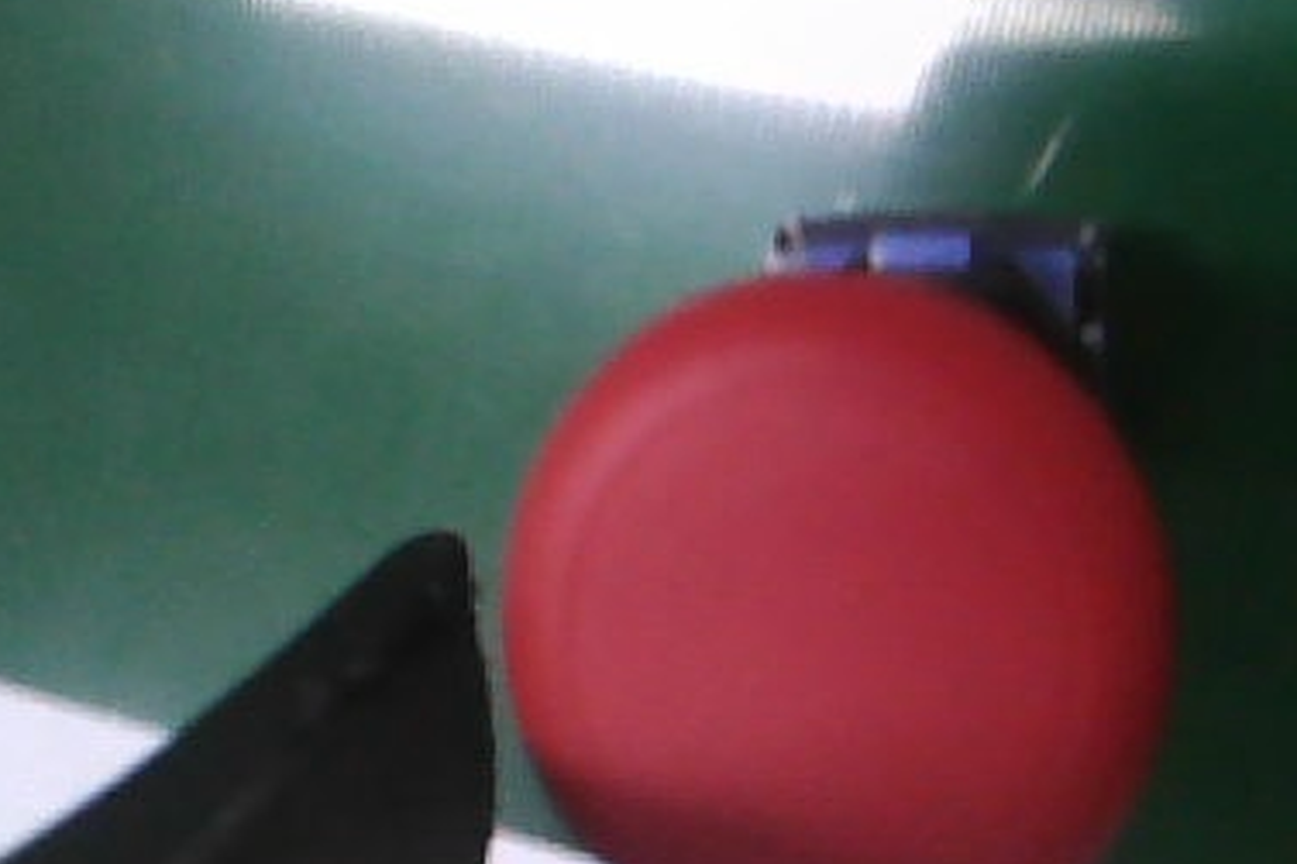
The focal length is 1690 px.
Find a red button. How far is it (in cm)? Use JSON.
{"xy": [841, 604], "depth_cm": 9.3}
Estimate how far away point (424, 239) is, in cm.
17.3
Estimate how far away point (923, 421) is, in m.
0.094
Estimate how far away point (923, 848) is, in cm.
9.3
